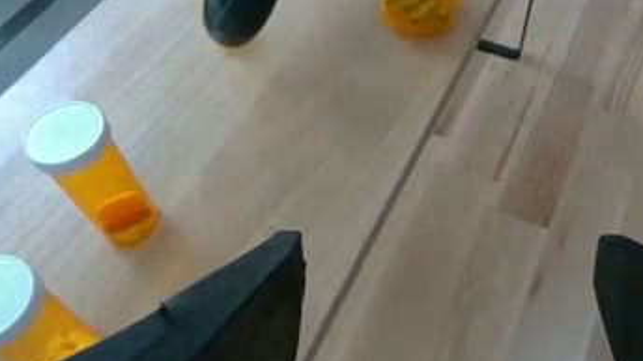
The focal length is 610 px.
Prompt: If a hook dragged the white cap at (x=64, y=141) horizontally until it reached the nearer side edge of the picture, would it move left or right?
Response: Left

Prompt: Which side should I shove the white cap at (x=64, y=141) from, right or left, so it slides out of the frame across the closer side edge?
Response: Right

